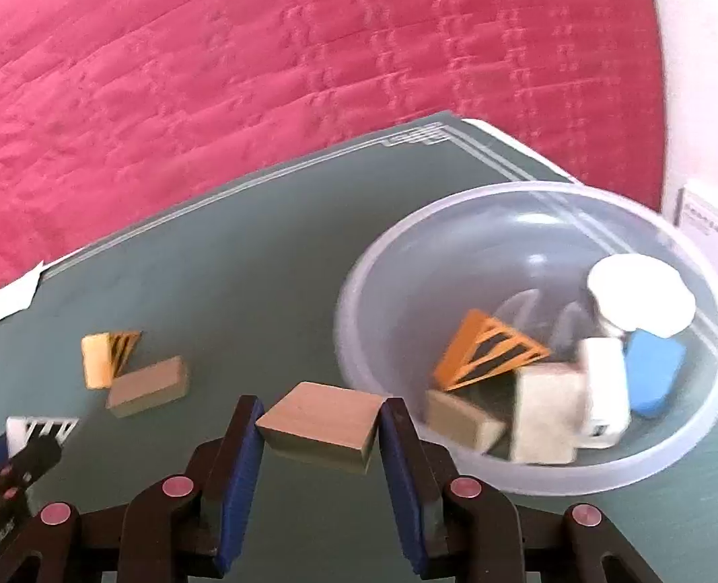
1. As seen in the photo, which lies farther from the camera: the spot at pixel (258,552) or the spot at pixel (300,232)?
the spot at pixel (300,232)
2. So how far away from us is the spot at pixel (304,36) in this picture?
18.2 in
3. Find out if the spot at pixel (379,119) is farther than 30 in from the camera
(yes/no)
no
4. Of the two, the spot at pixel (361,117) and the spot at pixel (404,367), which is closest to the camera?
the spot at pixel (404,367)
